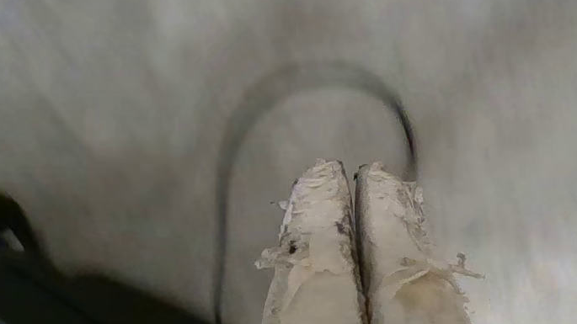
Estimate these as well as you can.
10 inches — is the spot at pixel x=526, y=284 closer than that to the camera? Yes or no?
no
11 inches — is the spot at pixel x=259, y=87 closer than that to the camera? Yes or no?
no
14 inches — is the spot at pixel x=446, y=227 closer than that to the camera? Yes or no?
no
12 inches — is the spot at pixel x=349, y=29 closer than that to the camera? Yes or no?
no
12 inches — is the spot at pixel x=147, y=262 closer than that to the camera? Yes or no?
no
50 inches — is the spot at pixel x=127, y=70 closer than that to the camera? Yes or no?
yes
